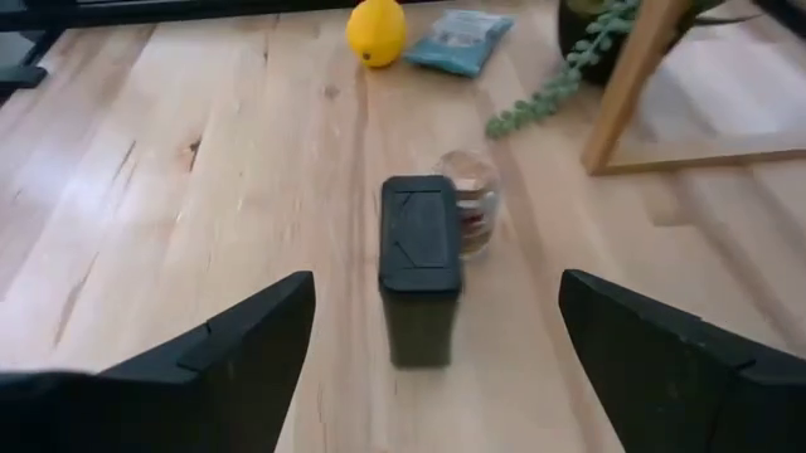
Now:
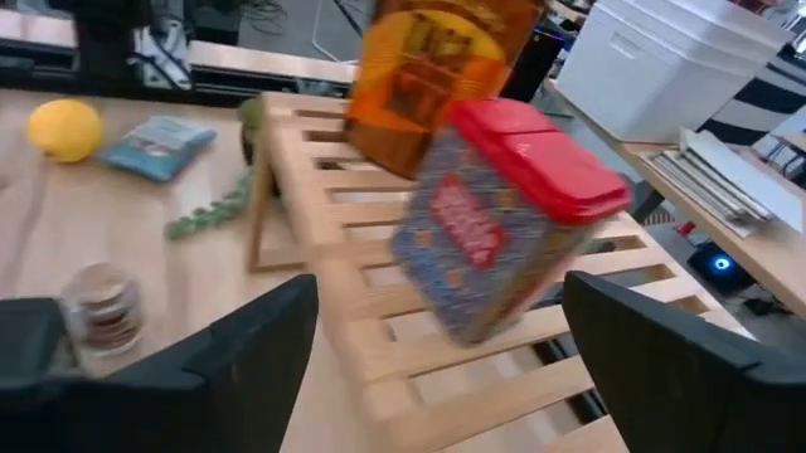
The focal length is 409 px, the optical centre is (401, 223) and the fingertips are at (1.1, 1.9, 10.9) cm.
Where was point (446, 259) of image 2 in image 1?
out of view
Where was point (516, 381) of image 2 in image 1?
out of view
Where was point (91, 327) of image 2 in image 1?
[459, 223]
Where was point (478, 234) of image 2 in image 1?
out of view
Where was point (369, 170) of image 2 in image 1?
out of view
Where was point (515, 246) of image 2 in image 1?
out of view
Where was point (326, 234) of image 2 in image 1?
out of view
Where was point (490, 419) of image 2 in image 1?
out of view
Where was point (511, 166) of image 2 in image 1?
out of view
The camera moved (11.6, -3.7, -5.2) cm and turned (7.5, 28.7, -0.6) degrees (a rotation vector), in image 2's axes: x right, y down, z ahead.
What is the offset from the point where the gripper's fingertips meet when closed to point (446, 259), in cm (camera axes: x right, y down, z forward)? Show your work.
In image 1: out of view, so can't triangulate
Depth by eye ≈ 16.7 cm
Right of the camera = (x - centre x) * depth / focal length = (446 - 401) * 16.7 / 409 = 1.8 cm
Down from the camera = (y - centre y) * depth / focal length = (259 - 223) * 16.7 / 409 = 1.5 cm
From the fingertips = (right, down, depth) - fingertips = (1.8, 1.5, 16.7) - (1.1, 1.9, 10.9) = (0.7, -0.4, 5.8) cm
Between the fingers? no
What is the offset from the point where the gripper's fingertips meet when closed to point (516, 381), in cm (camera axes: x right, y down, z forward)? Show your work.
In image 1: out of view, so can't triangulate
Depth by eye ≈ 16.9 cm
Right of the camera = (x - centre x) * depth / focal length = (516 - 401) * 16.9 / 409 = 4.8 cm
Down from the camera = (y - centre y) * depth / focal length = (381 - 223) * 16.9 / 409 = 6.5 cm
From the fingertips = (right, down, depth) - fingertips = (4.8, 6.5, 16.9) - (1.1, 1.9, 10.9) = (3.7, 4.6, 6.0) cm
Between the fingers? no
